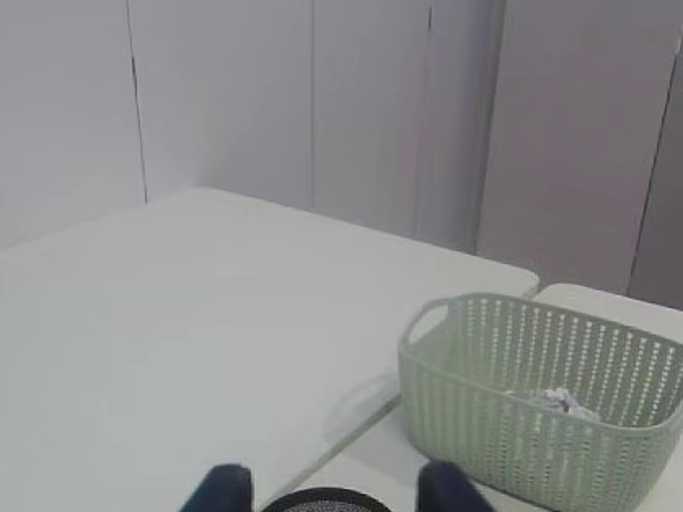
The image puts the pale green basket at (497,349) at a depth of 72.3 cm.
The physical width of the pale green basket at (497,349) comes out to 20.4 cm.
